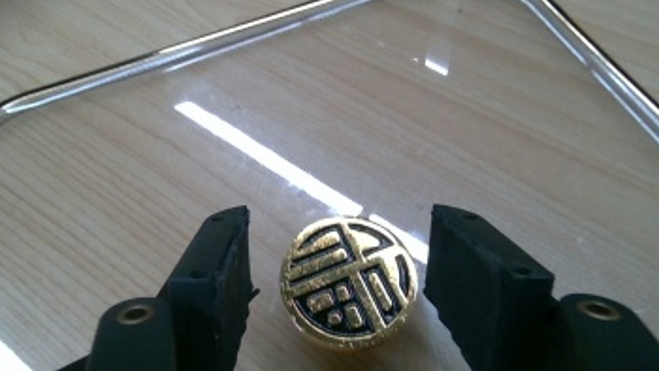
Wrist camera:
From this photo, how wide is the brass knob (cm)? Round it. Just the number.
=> 3
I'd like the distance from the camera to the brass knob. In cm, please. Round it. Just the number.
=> 10
